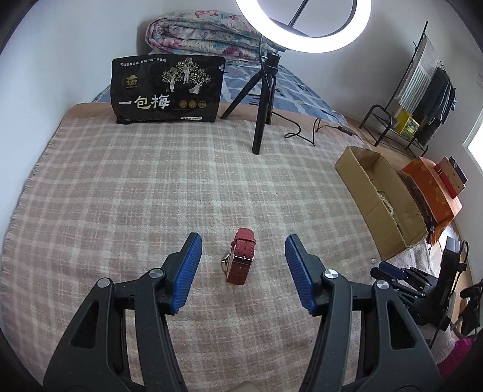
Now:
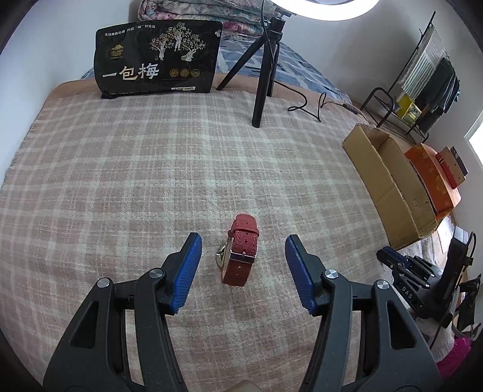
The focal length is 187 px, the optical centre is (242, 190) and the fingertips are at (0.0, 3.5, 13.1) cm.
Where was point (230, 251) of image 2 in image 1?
[233, 256]
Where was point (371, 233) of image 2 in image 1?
[360, 244]
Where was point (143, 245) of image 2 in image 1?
[161, 253]
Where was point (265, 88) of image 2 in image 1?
[263, 119]
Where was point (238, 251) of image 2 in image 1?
[238, 254]
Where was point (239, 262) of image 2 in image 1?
[240, 264]
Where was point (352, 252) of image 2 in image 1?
[341, 262]
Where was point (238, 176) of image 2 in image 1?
[240, 198]
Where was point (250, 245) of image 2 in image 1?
[249, 251]
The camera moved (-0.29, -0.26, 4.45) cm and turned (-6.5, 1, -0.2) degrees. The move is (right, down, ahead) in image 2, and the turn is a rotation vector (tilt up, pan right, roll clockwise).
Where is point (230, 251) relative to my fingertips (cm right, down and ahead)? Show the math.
Match in image 1: (233, 256)
Lens distortion: small
Without the rotation = (233, 256) rotated by (6.5, -1, 0.2) degrees = (230, 233)
Shift in y = 233 - 251 = -18 px
Pixels from centre = 233 - 190 = 43 px
Depth = (focal length · move down - pixels from centre · move ahead) / shift = (187 · (-0.26) - 43 · 4.45) / (-18) = (-48.62 - 191.35) / (-18) = -239.97 / (-18) = 13.3 cm
Right of the camera ≈ -0.9 cm
Down from the camera ≈ 4.5 cm
Offset = (right, down, depth) - fingertips = (-0.9, 4.5, 13.3) - (0.0, 3.5, 13.1) = (-0.9, 1.0, 0.2) cm
Is that point where the fingertips would close? maybe
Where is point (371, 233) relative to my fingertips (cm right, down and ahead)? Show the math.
Match in image 1: (360, 244)
Lens distortion: too large to triangulate
Depth by eye ≈ 24.4 cm
Right of the camera ≈ 21.1 cm
Down from the camera ≈ 7.0 cm
Offset = (right, down, depth) - fingertips = (21.1, 7.0, 24.4) - (0.0, 3.5, 13.1) = (21.1, 3.5, 11.3) cm
Is that point where the fingertips would close? no
